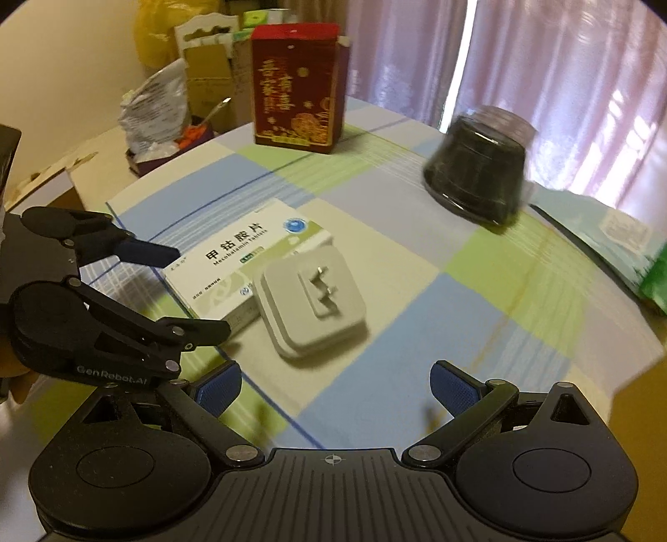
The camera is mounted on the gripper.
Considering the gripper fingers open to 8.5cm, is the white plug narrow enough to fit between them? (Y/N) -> Y
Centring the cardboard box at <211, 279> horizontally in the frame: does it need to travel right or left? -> right
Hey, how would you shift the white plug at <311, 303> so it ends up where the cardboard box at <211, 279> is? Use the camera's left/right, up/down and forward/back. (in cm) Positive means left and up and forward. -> 7.2, 1.5, 2.5
